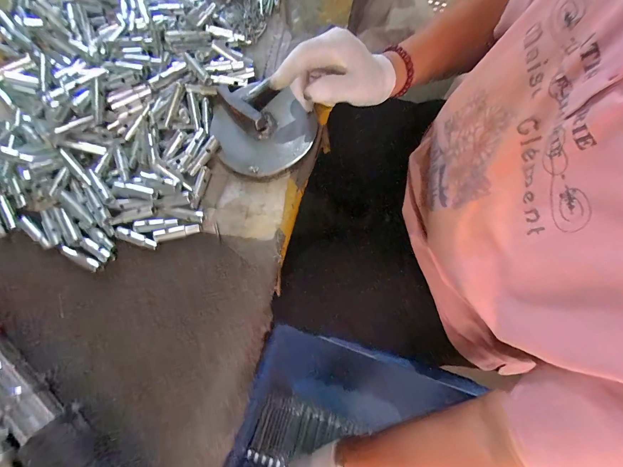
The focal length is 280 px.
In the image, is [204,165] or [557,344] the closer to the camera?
[557,344]

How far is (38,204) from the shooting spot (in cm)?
32.2

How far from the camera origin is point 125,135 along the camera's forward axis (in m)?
0.352

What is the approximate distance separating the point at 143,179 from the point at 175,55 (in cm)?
16.9

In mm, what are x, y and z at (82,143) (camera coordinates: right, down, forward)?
(-269, -106, 330)

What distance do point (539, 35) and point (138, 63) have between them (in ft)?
1.348

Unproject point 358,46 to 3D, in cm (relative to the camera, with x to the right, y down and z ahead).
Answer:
(4.9, -19.7, 29.7)

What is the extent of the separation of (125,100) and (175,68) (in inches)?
2.82

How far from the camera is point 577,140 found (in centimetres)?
17.2

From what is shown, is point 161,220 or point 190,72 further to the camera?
point 190,72

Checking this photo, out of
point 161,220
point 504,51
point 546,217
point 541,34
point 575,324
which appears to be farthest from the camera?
point 161,220

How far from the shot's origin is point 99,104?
338mm

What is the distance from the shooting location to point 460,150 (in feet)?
0.919

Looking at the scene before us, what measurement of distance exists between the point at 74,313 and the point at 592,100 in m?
0.463

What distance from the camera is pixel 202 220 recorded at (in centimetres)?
31.5

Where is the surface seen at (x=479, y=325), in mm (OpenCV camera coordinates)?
(196, 107, 329)

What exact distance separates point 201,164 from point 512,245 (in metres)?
0.315

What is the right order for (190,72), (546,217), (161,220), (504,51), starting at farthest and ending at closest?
(190,72) > (161,220) > (504,51) > (546,217)

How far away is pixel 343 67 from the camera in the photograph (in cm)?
29.8

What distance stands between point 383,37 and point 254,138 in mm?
517

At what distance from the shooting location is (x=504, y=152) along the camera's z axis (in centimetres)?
22.5

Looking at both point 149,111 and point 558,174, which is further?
point 149,111

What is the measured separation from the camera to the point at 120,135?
35.2 centimetres
